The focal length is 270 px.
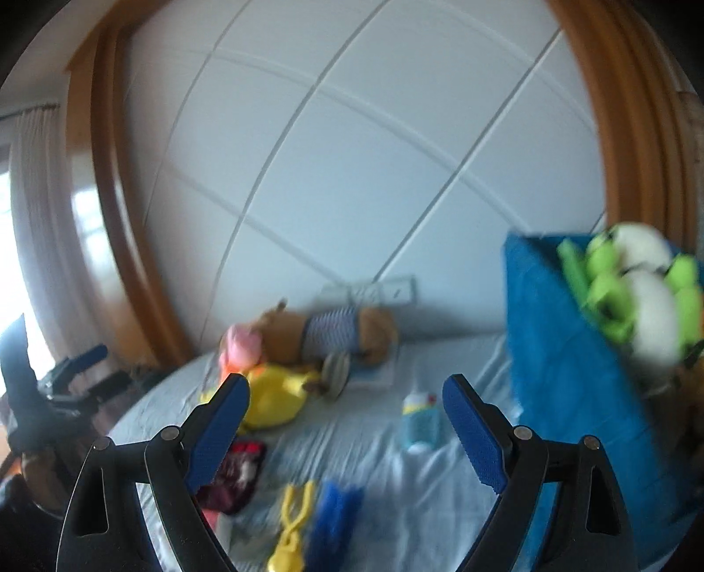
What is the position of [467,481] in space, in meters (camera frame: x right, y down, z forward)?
(0.191, 0.287, 0.329)

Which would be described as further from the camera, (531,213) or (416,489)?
(531,213)

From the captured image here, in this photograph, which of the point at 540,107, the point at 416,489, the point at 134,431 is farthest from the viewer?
the point at 134,431

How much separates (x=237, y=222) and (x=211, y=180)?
162 mm

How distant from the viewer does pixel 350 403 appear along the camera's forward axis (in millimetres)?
569

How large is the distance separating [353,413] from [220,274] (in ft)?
1.980

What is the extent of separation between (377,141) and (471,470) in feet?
2.308

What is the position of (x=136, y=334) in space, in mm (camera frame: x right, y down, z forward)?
(-852, 135, 848)

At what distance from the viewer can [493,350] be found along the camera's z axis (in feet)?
1.974

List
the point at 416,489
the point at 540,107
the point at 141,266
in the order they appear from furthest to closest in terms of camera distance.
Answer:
the point at 141,266
the point at 540,107
the point at 416,489

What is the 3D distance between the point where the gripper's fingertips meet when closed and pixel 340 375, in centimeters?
49.3

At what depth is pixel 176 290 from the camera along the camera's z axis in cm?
89.3

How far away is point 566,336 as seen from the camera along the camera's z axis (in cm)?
17.6

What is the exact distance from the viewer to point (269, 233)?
0.724 m

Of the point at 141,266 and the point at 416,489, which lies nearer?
the point at 416,489

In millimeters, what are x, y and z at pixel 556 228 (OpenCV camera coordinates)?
(551, -190, 539)

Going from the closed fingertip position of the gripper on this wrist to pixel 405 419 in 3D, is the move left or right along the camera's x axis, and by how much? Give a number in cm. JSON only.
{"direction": "right", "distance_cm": 10.7}

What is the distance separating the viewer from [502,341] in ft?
2.035

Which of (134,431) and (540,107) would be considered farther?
(134,431)

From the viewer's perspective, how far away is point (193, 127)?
0.613 metres

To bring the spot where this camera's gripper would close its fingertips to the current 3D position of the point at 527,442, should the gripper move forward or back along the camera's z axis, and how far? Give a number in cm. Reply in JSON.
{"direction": "back", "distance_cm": 6.8}

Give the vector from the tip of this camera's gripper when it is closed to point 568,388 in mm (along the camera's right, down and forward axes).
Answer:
(169, 31, 19)

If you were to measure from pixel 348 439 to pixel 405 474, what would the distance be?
0.139m

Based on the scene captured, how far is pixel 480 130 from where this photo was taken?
1.619 ft

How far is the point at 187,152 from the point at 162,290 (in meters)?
0.502

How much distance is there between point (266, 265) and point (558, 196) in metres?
0.839

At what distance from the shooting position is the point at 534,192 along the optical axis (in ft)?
1.710
